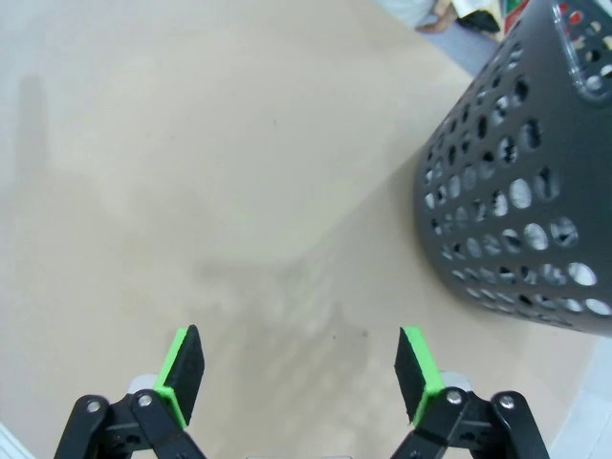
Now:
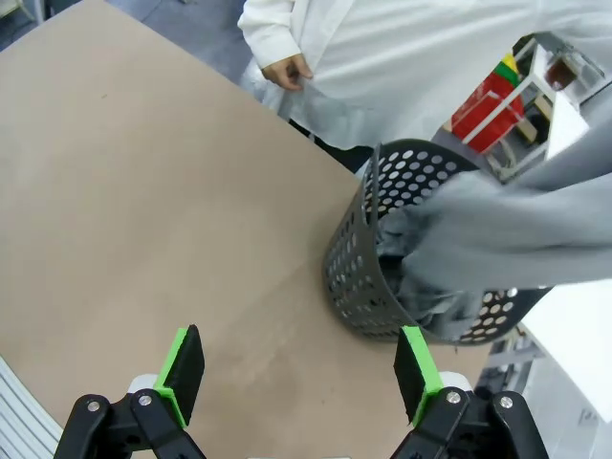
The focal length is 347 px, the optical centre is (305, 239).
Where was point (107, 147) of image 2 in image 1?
[69, 36]
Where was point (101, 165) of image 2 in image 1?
[59, 61]
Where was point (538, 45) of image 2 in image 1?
out of view
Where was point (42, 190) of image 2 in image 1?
out of view
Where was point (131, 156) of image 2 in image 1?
[101, 40]
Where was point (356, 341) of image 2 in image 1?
[463, 311]
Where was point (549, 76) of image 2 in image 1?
out of view
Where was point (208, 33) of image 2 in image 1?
out of view
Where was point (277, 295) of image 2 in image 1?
[342, 240]
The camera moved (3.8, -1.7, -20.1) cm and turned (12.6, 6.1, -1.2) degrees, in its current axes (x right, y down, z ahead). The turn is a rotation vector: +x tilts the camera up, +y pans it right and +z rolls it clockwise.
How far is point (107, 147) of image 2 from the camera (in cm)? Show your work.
Match in image 1: (69, 36)
Lens distortion: too large to triangulate
Estimated depth ≈ 47.4 cm
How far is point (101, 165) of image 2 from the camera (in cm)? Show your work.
Match in image 1: (59, 61)
Lens distortion: too large to triangulate
Estimated depth ≈ 46.2 cm
